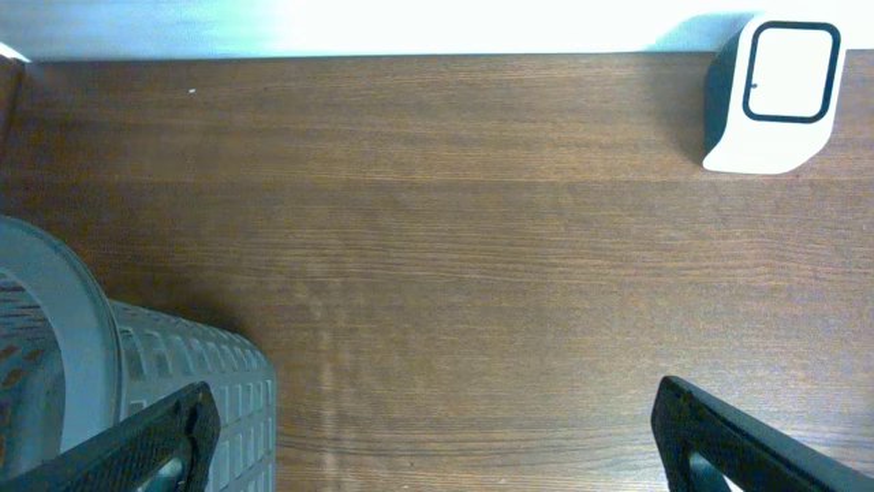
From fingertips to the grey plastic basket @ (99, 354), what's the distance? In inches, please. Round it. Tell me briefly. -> approx 6 in
